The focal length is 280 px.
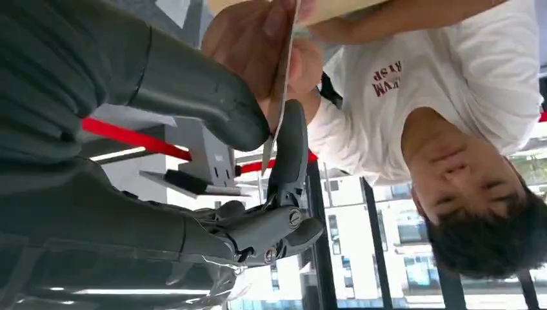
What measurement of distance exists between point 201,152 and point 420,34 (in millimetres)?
872

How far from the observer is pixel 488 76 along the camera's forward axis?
0.478m

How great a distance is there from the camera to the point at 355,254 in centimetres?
285.2

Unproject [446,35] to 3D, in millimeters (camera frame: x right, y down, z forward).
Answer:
(323, -227, 517)

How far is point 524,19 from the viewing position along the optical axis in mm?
449

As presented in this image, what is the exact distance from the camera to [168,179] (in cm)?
108.7

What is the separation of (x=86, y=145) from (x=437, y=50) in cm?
341.7

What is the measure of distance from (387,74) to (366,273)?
2667 mm

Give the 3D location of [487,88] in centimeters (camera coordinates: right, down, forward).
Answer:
(37.4, -11.9, 48.3)

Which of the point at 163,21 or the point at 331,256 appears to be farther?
the point at 331,256

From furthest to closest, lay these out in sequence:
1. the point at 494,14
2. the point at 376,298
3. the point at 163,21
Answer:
the point at 376,298 > the point at 163,21 > the point at 494,14

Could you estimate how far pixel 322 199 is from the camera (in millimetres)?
3018

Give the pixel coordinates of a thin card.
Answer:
[280, 90]

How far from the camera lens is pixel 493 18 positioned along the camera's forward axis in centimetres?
46.0

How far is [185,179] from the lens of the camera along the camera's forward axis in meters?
1.104

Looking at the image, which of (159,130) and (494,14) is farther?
(159,130)

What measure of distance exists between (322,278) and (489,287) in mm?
1460

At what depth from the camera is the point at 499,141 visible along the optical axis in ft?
1.647
